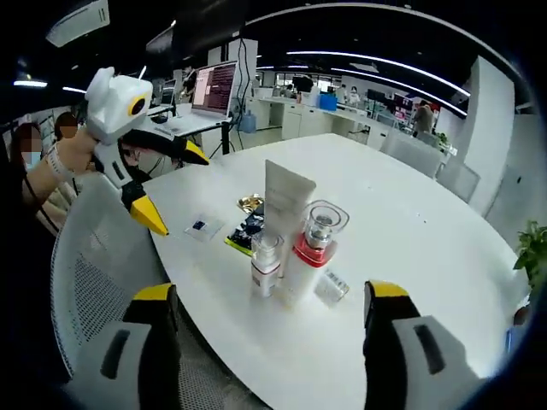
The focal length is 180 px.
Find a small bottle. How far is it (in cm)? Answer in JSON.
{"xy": [267, 245], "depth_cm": 17.8}
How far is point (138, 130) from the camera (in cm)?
16.6
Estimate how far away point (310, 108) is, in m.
2.490
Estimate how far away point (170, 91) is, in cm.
108.7
